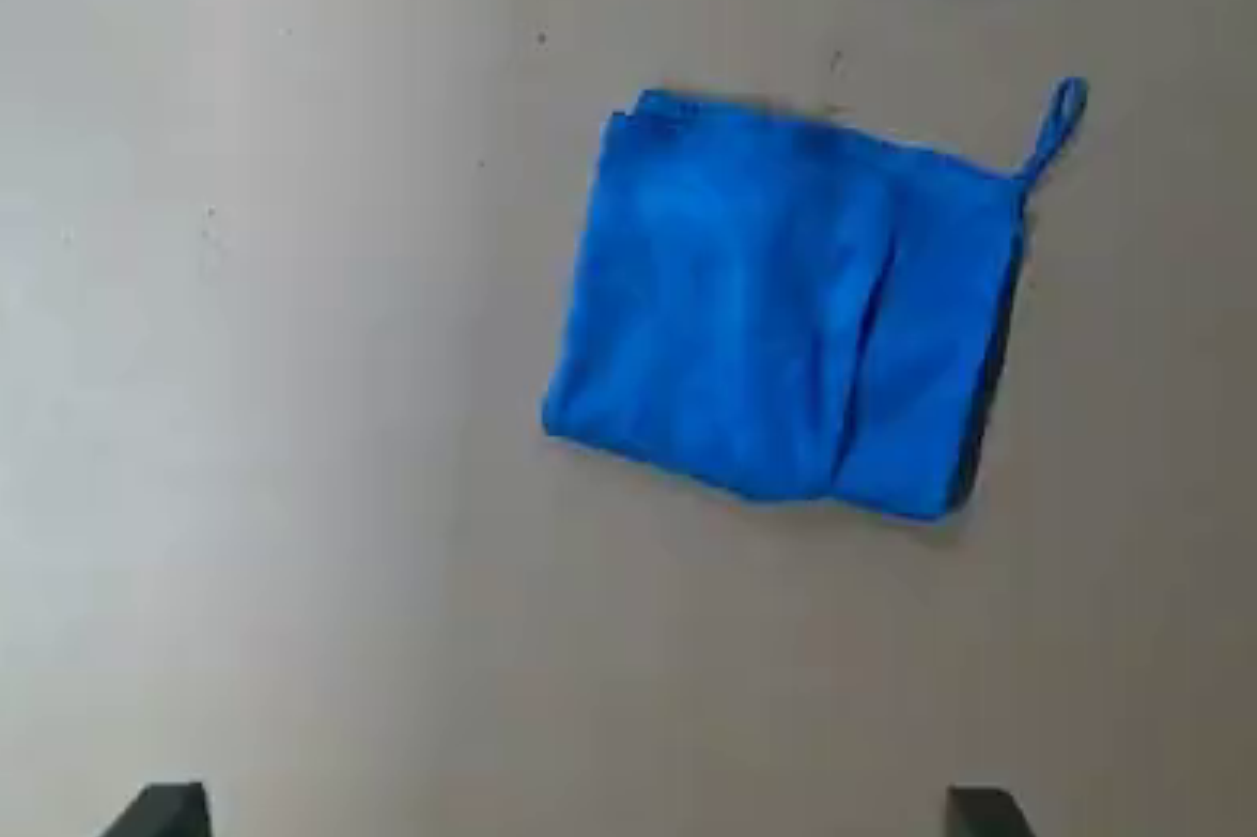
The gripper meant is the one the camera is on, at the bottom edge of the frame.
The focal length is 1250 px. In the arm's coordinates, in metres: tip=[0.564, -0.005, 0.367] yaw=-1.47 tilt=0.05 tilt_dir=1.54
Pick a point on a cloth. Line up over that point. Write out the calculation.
Cloth: pixel (790, 280)
Going straight down, the gripper lands at: (676, 406)
Gap right in the image ~ 0.045 m
Gap up in the image ~ 0.051 m
Image right, in the arm's axes = (cos(yaw), sin(yaw)) = (cos(-1.47), sin(-1.47)) = (0.101, -0.995)
Image up, in the arm's axes = (-sin(yaw), cos(yaw)) = (0.995, 0.101)
Move = gap right * image right + gap up * image up = 0.045 * (0.101, -0.995) + 0.051 * (0.995, 0.101) = (0.055, -0.040) m
Goal = tip + move = (0.564, -0.005) + (0.055, -0.040) = (0.619, -0.045) m
Length of the move = sqrt(0.055**2 + (-0.040)**2) = 0.068 m
Lined up before the move (within 0.02 m)? 0.068 >= 0.02, so no
